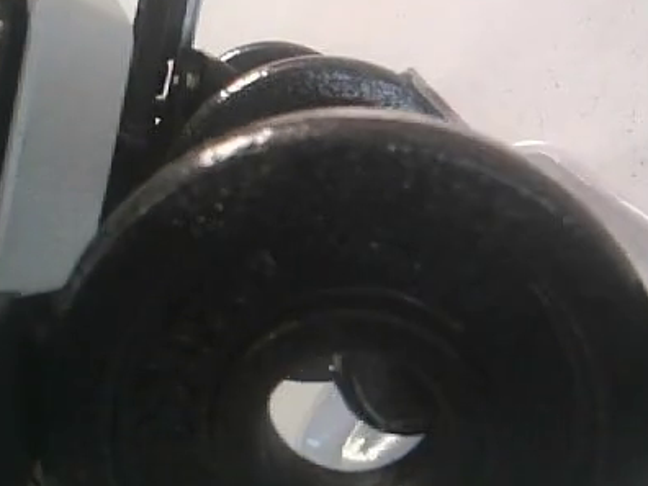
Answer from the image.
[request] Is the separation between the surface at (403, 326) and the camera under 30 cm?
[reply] yes
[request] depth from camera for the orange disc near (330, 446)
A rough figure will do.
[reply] I can't answer that: there isn't an orange disc in the photo.
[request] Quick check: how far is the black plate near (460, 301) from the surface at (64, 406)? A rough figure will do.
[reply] approx 5 cm
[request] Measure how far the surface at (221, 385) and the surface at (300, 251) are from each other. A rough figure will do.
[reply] The distance is about 2 cm.
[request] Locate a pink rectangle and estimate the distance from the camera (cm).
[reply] The camera can't see the pink rectangle from here.
